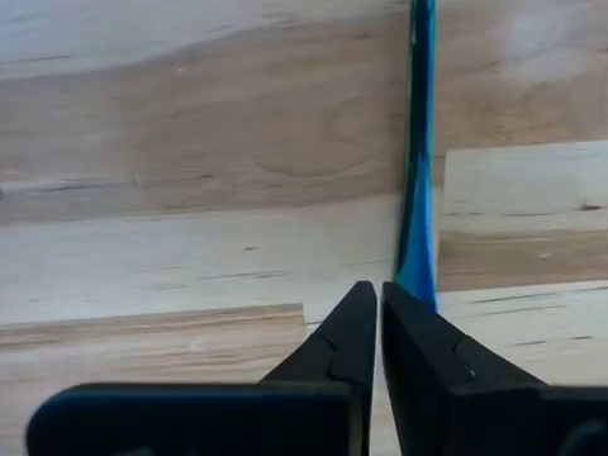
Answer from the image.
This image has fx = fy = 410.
From the camera, the point at <23, 241> is more distant than the point at <570, 29> by 3.2 centimetres.
